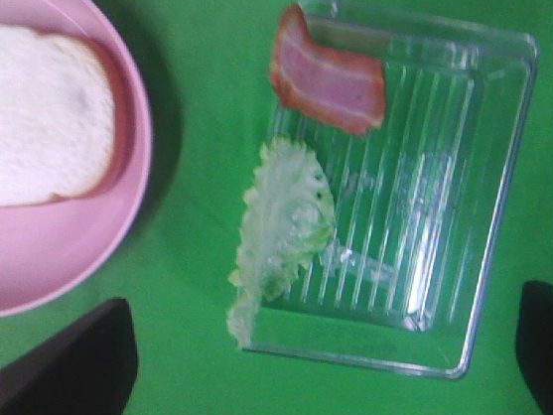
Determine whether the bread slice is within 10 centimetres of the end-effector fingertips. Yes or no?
No.
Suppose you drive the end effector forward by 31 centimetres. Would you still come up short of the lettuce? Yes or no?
No.
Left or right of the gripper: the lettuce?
Left.
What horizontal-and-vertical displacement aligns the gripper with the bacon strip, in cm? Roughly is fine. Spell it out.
One centimetre to the right; three centimetres up.
